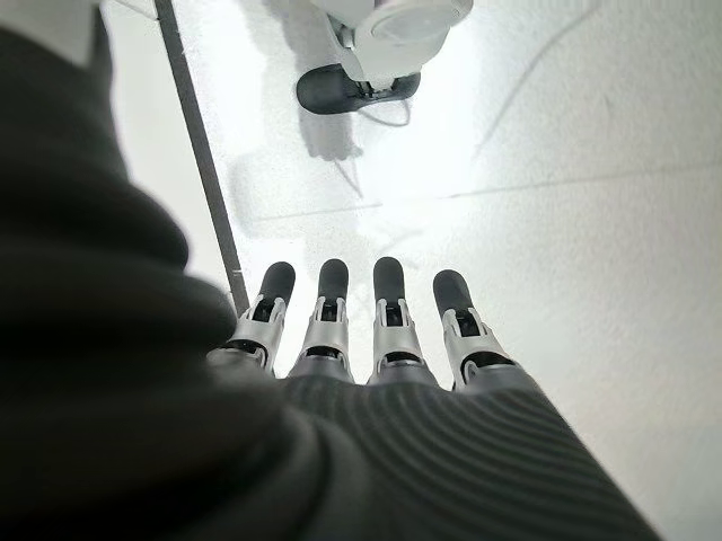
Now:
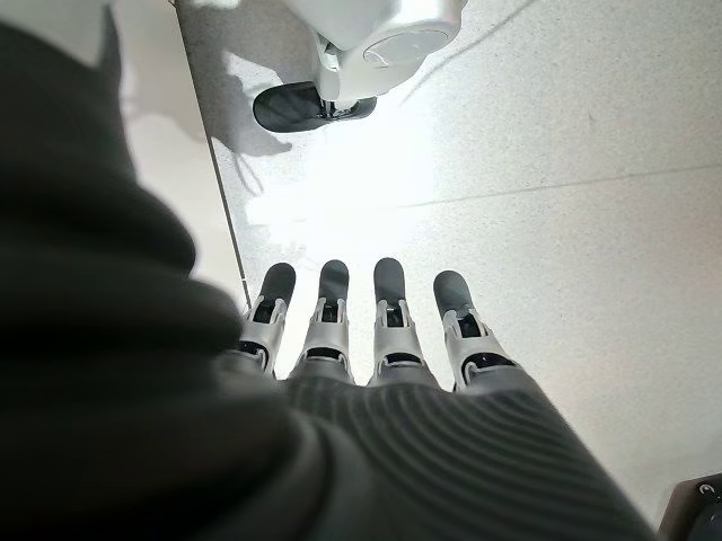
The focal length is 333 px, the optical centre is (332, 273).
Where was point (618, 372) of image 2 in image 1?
[656, 402]
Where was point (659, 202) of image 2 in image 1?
[703, 201]
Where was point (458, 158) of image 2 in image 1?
[449, 151]
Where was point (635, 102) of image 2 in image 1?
[665, 82]
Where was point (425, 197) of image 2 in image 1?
[414, 194]
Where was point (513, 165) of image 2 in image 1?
[514, 158]
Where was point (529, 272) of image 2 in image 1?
[538, 278]
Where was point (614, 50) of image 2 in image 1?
[634, 24]
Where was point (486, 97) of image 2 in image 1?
[479, 85]
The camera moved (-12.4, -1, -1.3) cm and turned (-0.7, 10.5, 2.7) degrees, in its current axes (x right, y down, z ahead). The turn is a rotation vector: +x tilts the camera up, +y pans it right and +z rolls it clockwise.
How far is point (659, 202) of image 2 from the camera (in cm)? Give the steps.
Match in image 1: (703, 201)
Lens distortion: too large to triangulate
Depth: about 55.3 cm
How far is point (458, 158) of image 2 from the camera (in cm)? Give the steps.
Match in image 1: (449, 151)
Lens distortion: small
With the camera's turn undone = (449, 151) rotated by (0.7, -10.5, -2.7) degrees = (379, 148)
Disparity in x = 379 - 458 = -79 px
Pixels from centre = 379 - 332 = 47 px
Depth = (focal length * move right - pixels from centre * move ahead) / disparity = (333 * (-12.4) - 47 * (-1.3)) / (-79) = (-4129.2 - (-61.1)) / (-79) = -4068.1 / (-79) = 51.5 cm
